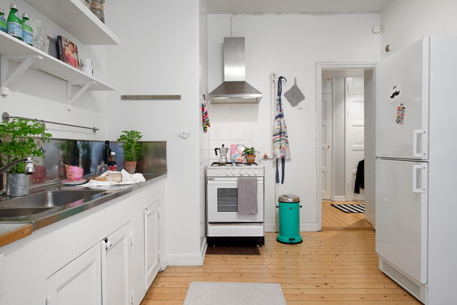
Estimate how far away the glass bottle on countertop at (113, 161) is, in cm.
227.8
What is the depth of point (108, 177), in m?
1.83
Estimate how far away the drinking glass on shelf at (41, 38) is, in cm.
149.8
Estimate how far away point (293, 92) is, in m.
3.67
